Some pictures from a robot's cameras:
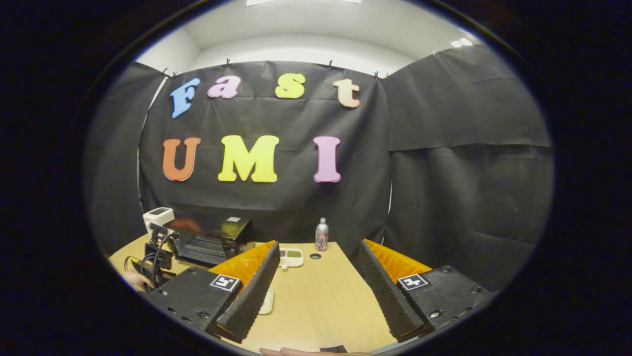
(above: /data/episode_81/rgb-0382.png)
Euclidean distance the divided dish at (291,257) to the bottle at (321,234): 19.4 centimeters
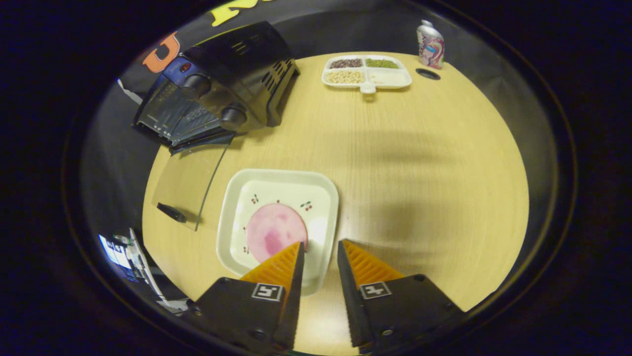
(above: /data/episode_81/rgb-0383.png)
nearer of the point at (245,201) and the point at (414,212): the point at (414,212)
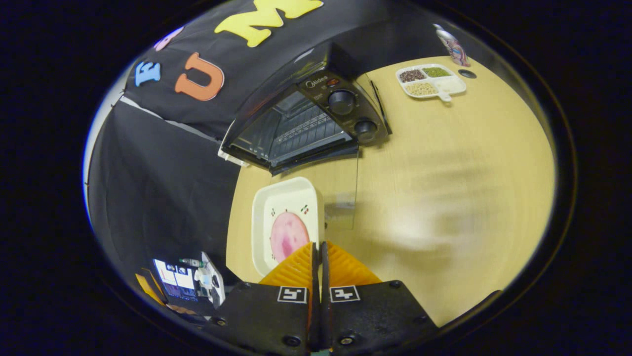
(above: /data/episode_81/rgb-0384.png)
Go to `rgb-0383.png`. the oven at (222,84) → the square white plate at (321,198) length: 18.3 centimeters
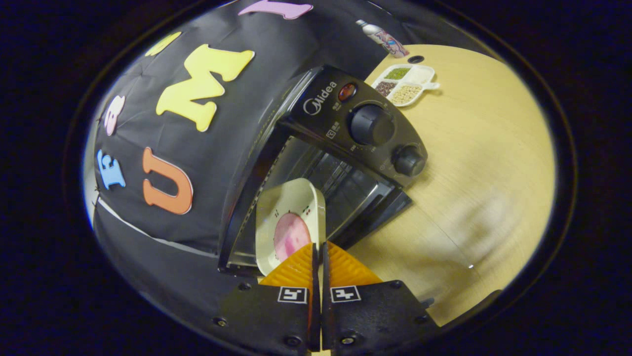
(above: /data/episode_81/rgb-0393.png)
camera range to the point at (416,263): 14.7 centimeters
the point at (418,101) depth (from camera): 21.8 centimeters
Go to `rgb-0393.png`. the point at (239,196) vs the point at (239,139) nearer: the point at (239,196)
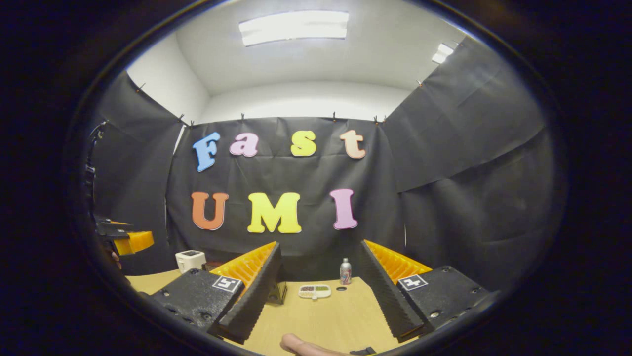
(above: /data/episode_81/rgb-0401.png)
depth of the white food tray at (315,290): 62.4 centimeters
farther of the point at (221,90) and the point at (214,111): the point at (221,90)
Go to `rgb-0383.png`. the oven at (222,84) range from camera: 11.4 centimeters
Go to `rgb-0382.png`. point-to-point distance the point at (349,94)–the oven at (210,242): 125.0 centimeters
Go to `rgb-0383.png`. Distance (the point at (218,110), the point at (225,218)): 16.8 centimeters
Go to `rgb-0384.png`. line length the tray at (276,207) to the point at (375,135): 20.8 centimeters
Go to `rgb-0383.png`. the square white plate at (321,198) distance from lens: 17.5 centimeters
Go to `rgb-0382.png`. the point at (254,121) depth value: 79.6 centimeters
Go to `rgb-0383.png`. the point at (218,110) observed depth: 15.7 centimeters
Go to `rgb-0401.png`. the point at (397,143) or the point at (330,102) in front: the point at (397,143)
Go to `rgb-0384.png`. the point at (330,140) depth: 31.2 centimeters
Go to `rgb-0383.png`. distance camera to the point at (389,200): 15.2 centimeters
